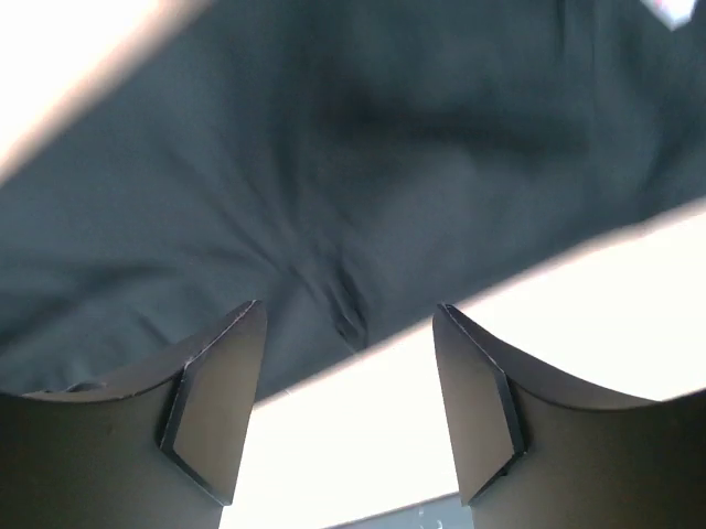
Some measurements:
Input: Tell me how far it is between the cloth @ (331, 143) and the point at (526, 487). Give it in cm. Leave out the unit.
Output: 16.0
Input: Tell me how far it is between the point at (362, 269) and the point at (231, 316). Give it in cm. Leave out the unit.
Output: 11.2
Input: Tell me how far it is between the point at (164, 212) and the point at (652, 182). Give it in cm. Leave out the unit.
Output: 23.8
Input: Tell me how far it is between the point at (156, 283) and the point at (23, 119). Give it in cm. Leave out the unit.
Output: 10.3
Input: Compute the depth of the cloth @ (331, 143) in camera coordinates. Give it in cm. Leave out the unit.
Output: 19.6
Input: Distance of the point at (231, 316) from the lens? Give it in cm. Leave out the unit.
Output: 13.0
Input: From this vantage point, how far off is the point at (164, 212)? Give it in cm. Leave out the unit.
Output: 22.9
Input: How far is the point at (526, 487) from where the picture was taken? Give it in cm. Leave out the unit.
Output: 7.1
